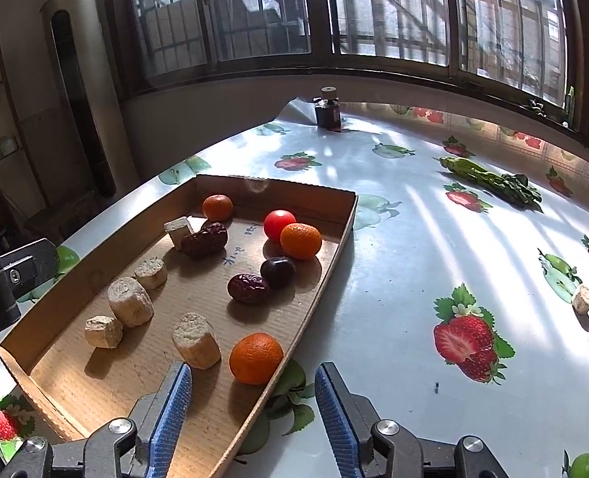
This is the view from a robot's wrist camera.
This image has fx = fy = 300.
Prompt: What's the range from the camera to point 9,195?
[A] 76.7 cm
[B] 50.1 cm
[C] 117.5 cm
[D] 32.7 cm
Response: C

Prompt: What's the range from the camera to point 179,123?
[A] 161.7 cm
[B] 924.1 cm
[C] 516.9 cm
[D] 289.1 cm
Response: A

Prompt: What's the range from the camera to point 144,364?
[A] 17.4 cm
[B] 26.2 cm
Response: A

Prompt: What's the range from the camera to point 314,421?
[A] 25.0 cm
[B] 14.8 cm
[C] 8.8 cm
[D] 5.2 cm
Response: B

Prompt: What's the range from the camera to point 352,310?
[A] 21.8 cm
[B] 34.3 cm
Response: A

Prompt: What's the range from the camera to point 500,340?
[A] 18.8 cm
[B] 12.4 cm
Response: A

